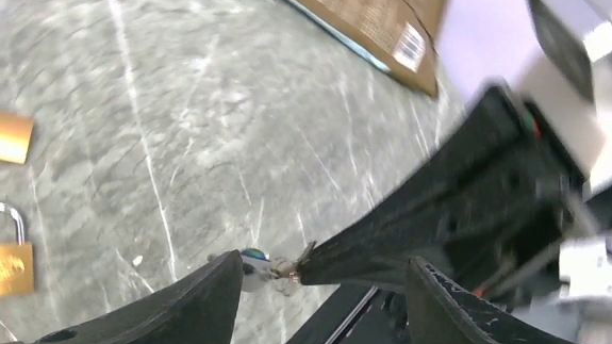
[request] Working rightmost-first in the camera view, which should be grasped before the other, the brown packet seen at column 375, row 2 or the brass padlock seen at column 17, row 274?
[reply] the brown packet
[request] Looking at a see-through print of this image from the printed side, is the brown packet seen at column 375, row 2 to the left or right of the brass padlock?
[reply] right
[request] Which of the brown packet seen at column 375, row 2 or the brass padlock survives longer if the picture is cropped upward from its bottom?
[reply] the brown packet
